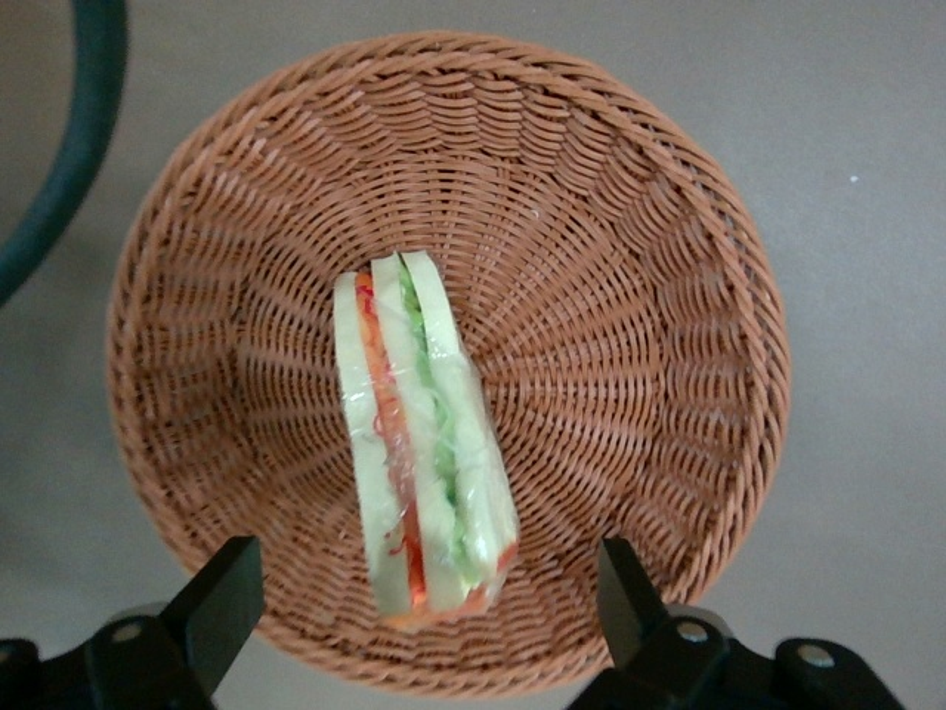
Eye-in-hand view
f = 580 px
Of two statements, 'the basket near <651, 252> is left of the centre' and 'the basket near <651, 252> is right of the centre', which is false, the first or the second?
A) the first
B) the second
-> A)
Pulling the basket near <651, 252> to centre it in the picture: is the leading edge its left or right side?
A) right
B) left
-> B)
